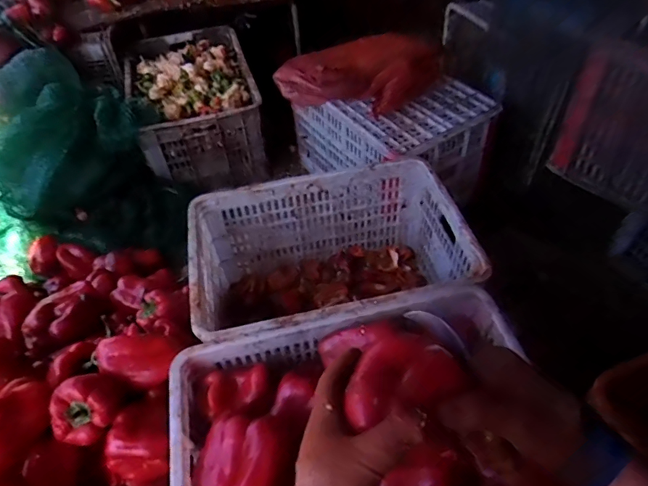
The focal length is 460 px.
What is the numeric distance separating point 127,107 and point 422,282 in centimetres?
90.6

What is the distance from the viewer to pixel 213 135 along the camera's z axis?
1.223 meters

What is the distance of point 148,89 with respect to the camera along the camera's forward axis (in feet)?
4.198

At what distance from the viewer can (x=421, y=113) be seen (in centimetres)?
109.5

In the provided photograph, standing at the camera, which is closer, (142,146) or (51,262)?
(51,262)

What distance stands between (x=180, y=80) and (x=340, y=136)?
491 millimetres

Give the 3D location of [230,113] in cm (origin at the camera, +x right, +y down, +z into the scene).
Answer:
(-24.2, -33.5, 118.7)

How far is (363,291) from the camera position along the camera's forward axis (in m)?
1.104

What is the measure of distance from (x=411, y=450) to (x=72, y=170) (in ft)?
3.889

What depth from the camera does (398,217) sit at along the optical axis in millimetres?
1072

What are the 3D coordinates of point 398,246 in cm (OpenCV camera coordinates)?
(18.0, 1.0, 110.5)

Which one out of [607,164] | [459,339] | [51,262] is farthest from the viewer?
[51,262]

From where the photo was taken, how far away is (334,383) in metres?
0.381

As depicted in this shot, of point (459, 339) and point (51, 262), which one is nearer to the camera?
point (459, 339)

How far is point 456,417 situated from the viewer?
36.1cm

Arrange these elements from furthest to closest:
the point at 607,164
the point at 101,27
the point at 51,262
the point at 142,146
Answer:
the point at 101,27
the point at 142,146
the point at 51,262
the point at 607,164

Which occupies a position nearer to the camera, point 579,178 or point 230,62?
point 579,178

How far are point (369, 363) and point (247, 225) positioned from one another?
67.0 cm

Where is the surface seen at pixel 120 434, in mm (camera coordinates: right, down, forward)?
(-276, 261, 624)

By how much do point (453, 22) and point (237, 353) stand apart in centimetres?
113.7

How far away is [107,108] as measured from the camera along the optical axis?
1.237 meters

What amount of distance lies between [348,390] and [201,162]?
1003 millimetres

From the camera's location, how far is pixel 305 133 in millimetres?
1302
